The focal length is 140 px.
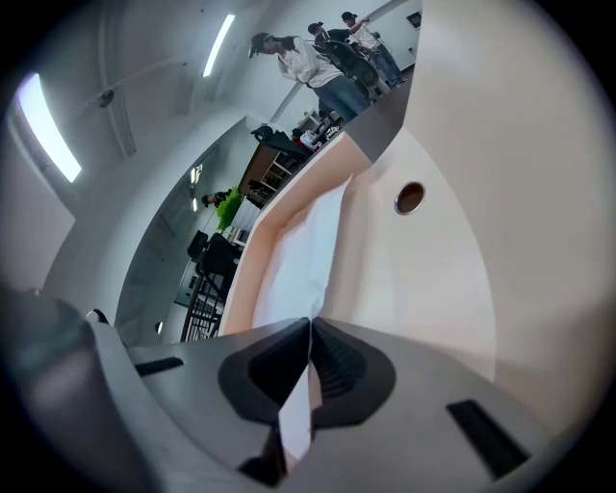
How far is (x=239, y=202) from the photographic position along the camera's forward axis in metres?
0.430

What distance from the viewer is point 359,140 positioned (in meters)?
0.202

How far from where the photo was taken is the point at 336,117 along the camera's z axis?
2.884m

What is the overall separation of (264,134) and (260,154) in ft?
13.673

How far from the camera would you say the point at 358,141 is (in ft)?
0.663

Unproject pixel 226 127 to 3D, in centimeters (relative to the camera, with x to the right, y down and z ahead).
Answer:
(-205.6, -292.3, 262.0)

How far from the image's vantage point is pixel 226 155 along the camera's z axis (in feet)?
14.502

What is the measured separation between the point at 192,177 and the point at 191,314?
14.736 feet

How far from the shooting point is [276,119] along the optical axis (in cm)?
325.1

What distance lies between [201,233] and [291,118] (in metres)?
3.877

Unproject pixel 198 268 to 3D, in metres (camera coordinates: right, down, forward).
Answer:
(-1.267, 0.230, 1.385)

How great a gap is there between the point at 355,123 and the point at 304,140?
1.253m

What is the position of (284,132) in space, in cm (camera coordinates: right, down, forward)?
(-76.6, -328.7, 345.4)

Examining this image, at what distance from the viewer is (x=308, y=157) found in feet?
3.995

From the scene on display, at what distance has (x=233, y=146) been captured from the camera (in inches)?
161.24

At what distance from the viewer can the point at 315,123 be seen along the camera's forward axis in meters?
3.101
